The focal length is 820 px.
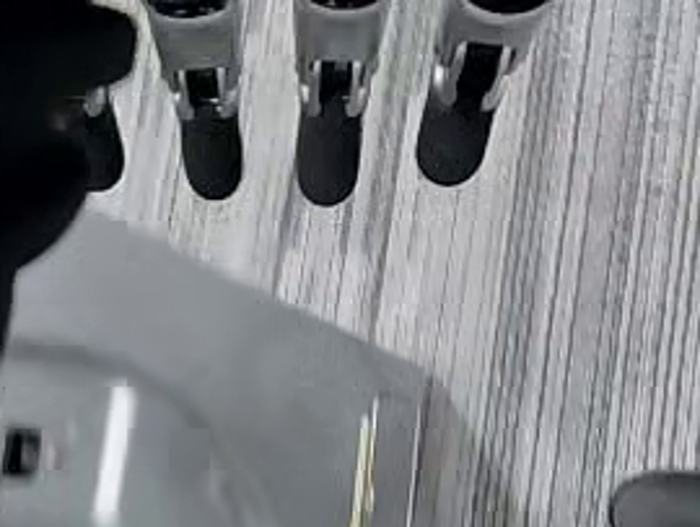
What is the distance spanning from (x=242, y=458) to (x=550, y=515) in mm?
346

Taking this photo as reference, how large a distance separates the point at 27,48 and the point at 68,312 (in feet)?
0.690

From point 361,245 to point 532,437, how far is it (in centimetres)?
21.7

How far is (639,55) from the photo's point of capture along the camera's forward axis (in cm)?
67.1

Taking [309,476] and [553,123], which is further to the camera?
[553,123]

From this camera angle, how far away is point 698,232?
0.621 m

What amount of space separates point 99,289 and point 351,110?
123mm

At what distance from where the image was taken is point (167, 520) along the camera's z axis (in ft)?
0.977

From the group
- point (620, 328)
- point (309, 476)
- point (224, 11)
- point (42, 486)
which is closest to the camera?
point (224, 11)

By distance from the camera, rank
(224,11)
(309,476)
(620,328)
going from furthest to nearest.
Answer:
(620,328) > (309,476) > (224,11)

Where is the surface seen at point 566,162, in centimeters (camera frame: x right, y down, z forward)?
(16.2, -7.4, 66.9)

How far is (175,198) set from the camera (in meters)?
0.824

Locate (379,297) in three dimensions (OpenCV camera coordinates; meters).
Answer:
(0.024, 0.029, 0.703)

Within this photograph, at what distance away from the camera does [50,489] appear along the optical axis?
0.249 metres

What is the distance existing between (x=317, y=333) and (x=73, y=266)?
176 mm

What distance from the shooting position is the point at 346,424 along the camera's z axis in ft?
1.431

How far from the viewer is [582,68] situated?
2.247ft

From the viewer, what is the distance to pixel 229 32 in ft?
0.501

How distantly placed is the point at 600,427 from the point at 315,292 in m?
0.261

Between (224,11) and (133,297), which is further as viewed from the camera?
(133,297)

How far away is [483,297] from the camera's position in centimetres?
66.7

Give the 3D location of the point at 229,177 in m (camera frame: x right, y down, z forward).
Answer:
(-0.028, -0.019, 0.189)
